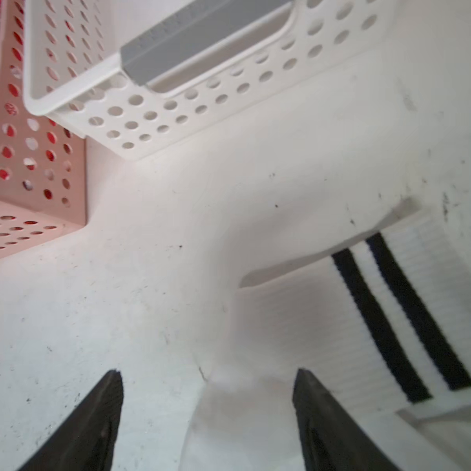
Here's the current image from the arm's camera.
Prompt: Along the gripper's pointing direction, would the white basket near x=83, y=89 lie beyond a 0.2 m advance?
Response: Nope

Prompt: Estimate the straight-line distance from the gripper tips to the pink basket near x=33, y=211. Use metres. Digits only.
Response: 0.153

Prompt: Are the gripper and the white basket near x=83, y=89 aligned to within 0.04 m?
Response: Nope

